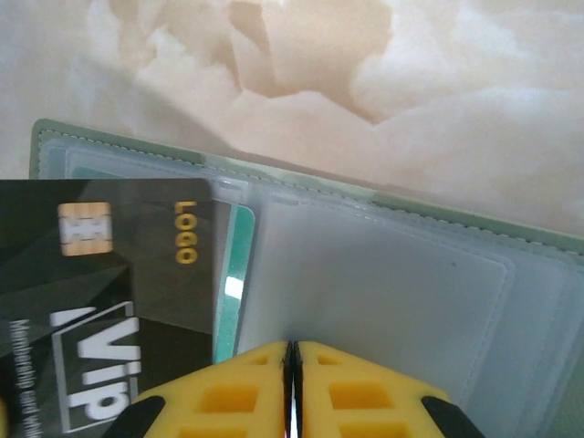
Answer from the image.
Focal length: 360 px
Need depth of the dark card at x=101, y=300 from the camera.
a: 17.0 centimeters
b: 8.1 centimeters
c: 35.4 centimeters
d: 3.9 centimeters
b
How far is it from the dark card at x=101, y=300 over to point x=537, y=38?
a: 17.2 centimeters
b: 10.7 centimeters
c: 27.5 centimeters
b
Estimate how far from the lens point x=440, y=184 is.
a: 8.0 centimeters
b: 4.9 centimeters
a
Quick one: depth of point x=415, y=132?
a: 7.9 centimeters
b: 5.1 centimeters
a
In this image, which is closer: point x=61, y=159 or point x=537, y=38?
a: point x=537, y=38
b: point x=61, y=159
a
